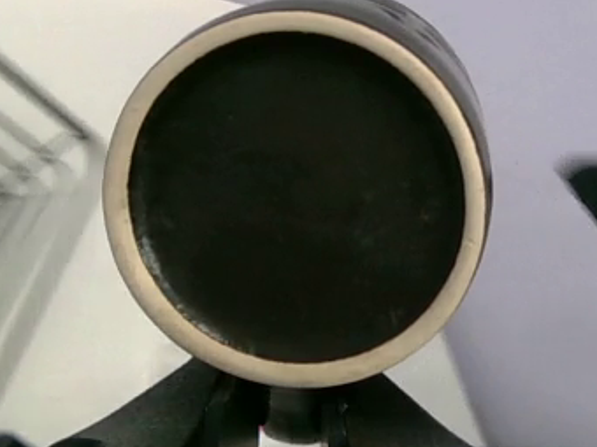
I want to know how far the point at (506,377) is from the point at (448,339). In centimeters, please. Tell me briefly.

The distance is about 10.0 cm.

What depth does the camera see the point at (62,41) at? In centimeters, please. Tell me briefly.

It's 66.7 cm away.

Tell me the distance from the viewpoint to the point at (448,339). In centimeters, please. Tell me briefly.

The depth is 102.1 cm.

Depth to the point at (506,377), please. In centimeters, please. Tell me briefly.

I'd estimate 97.4 cm.

